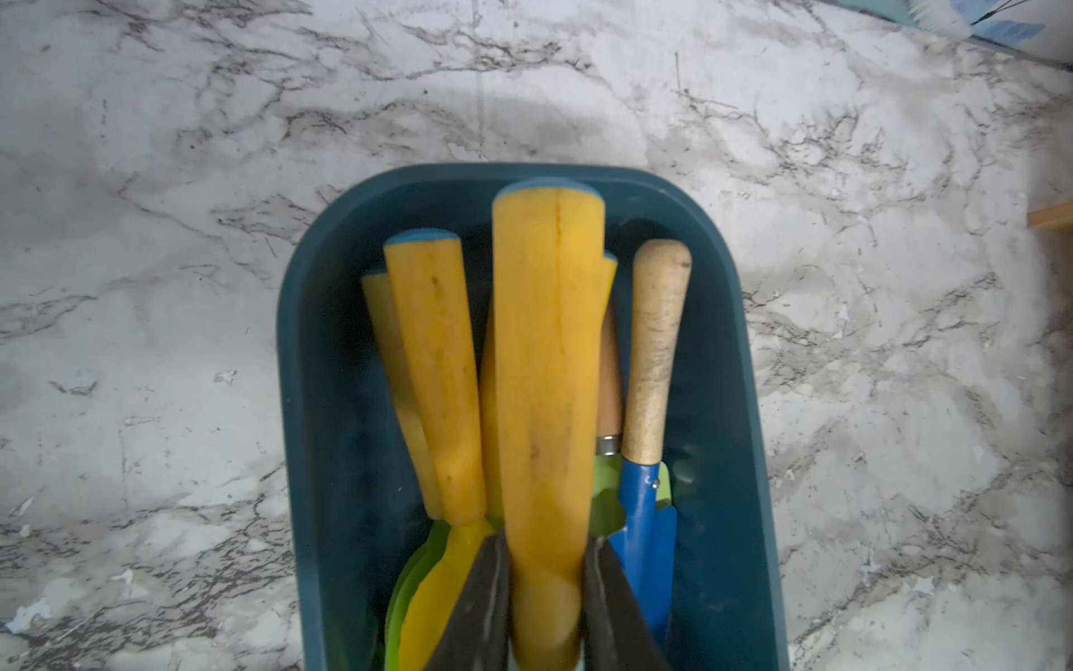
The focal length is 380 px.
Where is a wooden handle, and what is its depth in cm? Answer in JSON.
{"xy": [661, 261], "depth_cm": 15.0}
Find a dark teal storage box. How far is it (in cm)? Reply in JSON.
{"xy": [359, 523], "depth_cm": 14.1}
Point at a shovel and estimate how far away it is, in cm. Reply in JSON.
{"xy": [642, 543], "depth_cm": 17.5}
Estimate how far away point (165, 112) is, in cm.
15.5
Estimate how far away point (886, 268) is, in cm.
27.2
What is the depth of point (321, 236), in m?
0.110
